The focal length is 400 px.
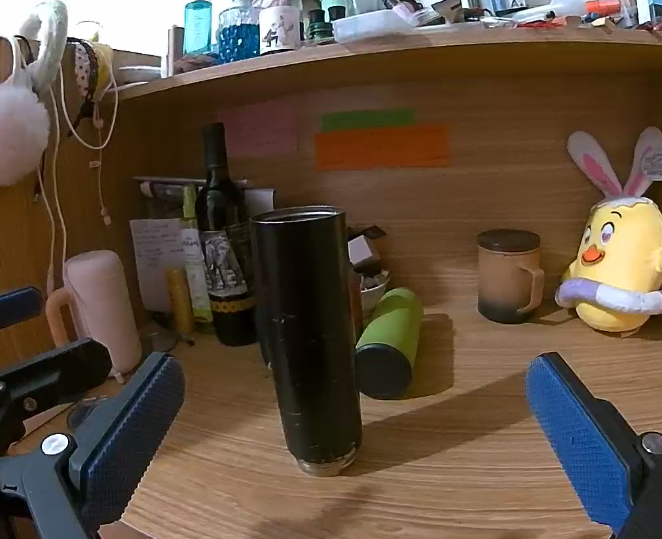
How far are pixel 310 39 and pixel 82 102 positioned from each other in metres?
0.318

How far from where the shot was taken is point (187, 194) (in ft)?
1.756

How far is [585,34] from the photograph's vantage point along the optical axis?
27.4 centimetres

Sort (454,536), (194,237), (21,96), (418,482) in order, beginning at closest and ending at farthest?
(454,536) → (418,482) → (21,96) → (194,237)

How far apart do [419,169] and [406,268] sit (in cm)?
15.8

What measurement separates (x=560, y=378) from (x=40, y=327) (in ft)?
1.810

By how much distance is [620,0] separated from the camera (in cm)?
27.1

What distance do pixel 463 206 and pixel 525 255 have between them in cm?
13.5

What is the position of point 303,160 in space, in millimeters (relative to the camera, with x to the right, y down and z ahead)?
(-46, -176, 638)

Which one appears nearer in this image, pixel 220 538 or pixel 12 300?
pixel 12 300

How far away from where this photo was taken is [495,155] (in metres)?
0.539

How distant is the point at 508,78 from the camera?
494mm

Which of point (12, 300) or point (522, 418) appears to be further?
point (522, 418)

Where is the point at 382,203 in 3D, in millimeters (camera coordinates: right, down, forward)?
(80, -102, 618)

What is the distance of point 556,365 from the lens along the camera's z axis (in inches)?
3.58

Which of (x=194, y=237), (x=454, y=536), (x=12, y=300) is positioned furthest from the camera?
(x=194, y=237)

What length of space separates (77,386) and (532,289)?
485mm

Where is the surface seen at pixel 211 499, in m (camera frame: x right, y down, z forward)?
(-0.098, 0.185, 0.278)

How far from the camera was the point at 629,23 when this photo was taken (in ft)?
0.902

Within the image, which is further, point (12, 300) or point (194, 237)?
point (194, 237)

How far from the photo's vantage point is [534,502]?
0.775 feet

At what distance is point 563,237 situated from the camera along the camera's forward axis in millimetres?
539

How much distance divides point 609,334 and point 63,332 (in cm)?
68.9
